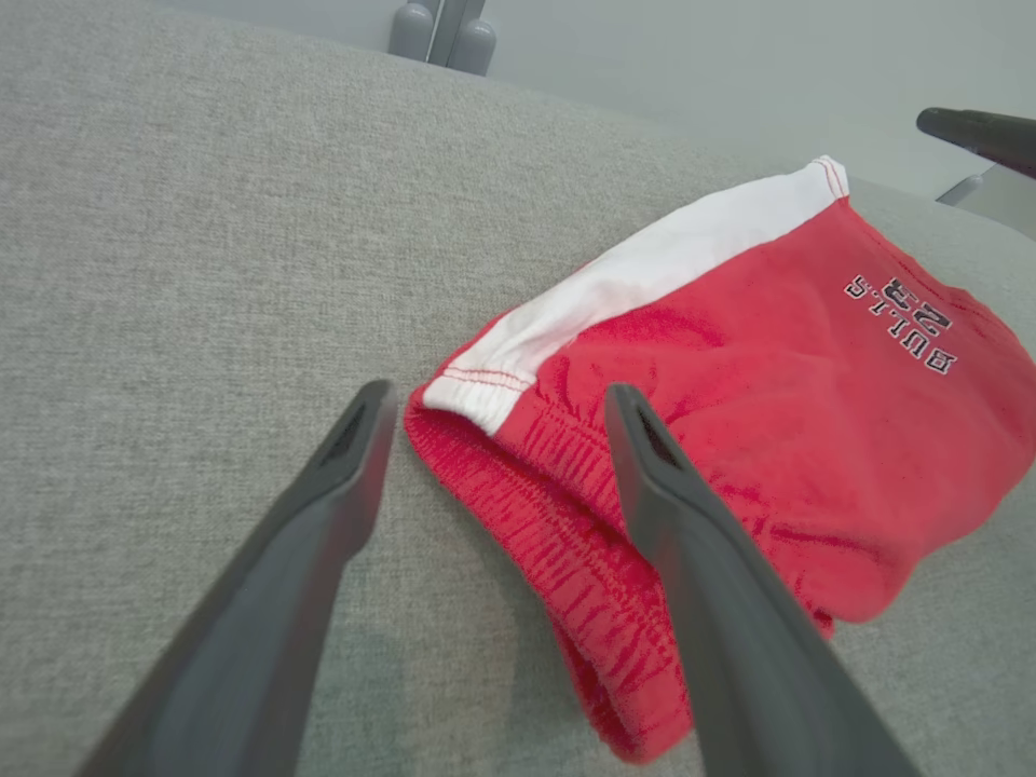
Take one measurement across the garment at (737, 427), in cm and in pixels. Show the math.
True span ≈ 15.3 cm
Opposite edges: (619, 244), (861, 620)
Span in the image = √((861 − 619)² + (620 − 244)²) = 447 px
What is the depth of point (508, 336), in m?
0.165
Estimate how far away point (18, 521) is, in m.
0.112
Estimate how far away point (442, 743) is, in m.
0.121
